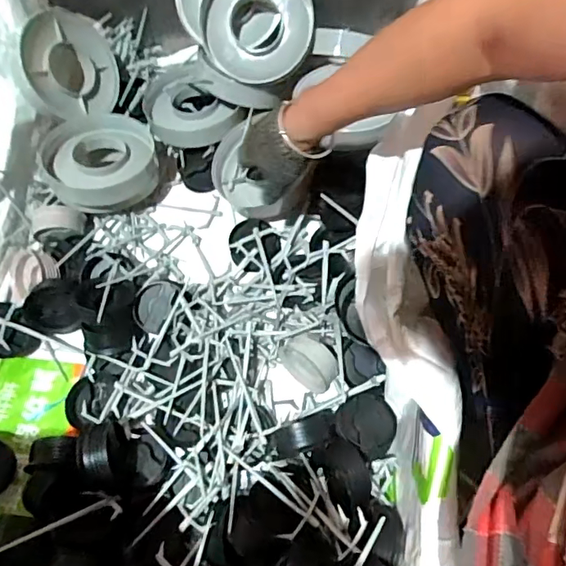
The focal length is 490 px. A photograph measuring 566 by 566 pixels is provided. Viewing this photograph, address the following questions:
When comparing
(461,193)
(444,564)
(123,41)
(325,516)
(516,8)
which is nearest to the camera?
(516,8)

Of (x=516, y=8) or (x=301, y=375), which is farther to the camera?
(x=301, y=375)

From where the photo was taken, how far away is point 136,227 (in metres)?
0.746

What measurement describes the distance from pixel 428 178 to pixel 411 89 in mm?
70

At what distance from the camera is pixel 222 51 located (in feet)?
2.367

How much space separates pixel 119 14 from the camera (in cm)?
84.2

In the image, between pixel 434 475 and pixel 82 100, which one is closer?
pixel 434 475

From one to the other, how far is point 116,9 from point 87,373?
2.007 feet

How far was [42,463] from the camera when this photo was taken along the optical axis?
21.68 inches

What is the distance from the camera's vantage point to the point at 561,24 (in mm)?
276

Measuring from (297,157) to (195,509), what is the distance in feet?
1.300

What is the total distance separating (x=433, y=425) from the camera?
44.6 cm

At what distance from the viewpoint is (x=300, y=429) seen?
1.791 ft

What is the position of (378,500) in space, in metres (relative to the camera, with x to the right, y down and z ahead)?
(0.104, 0.239, 0.540)

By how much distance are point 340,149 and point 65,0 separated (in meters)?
0.542

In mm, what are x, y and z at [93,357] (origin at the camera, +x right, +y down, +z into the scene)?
(-247, 98, 643)

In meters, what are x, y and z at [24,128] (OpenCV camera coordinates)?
(-0.383, -0.228, 0.729)

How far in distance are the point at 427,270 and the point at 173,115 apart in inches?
19.82

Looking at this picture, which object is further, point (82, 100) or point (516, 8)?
point (82, 100)

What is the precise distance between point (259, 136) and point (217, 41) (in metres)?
0.273

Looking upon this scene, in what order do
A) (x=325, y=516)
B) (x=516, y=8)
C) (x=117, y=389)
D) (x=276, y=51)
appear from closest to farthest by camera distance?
(x=516, y=8), (x=325, y=516), (x=117, y=389), (x=276, y=51)

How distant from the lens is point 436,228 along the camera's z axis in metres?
0.378

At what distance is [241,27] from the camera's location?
73.6cm
